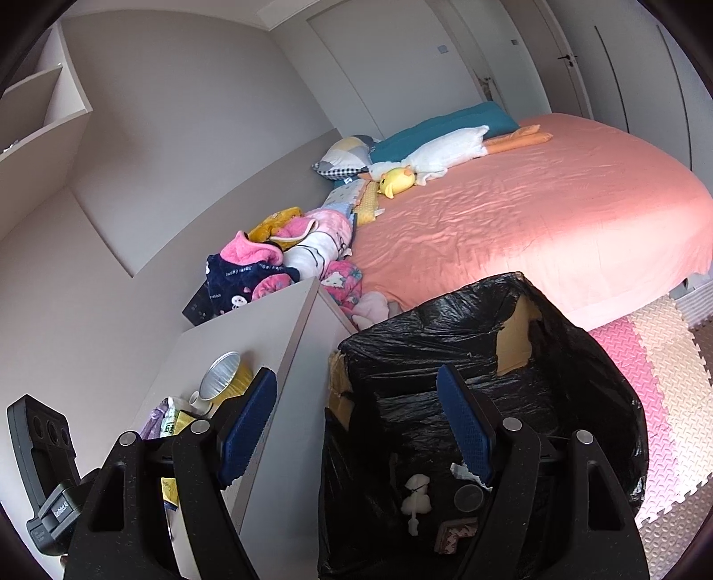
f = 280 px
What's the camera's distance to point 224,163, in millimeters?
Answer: 965 millimeters
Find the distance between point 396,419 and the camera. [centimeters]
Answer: 46.1 centimeters
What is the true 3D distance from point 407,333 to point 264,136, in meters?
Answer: 1.435 meters
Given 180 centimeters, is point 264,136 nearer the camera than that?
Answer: Yes
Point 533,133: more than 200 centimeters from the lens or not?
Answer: No
